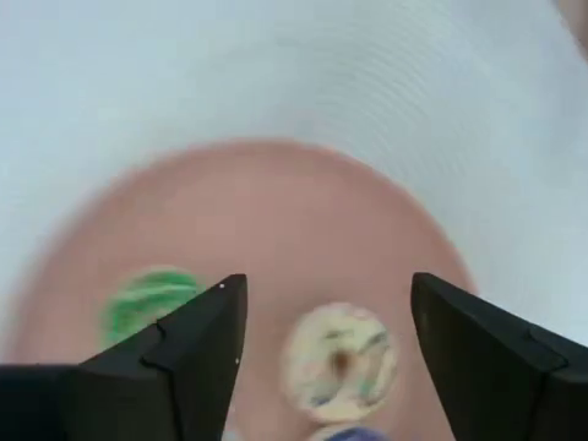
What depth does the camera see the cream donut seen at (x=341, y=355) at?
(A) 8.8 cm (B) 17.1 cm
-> B
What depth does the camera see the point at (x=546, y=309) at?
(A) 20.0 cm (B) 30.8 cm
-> A
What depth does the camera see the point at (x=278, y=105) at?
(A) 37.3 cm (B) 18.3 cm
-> B
